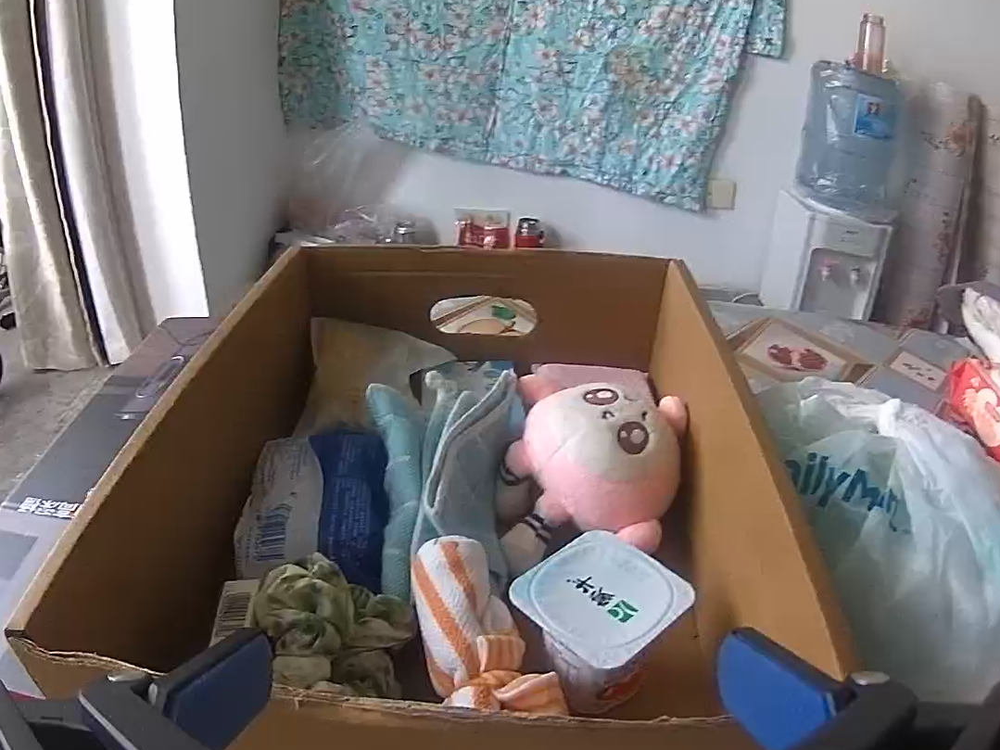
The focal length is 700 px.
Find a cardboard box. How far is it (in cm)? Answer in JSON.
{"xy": [126, 591], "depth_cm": 29.1}
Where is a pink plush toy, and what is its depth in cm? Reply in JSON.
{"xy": [600, 449], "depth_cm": 40.8}
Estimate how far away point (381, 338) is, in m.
0.55
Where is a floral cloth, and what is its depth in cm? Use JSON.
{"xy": [533, 6], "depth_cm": 155.3}
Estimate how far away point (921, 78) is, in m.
1.48
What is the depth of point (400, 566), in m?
0.38
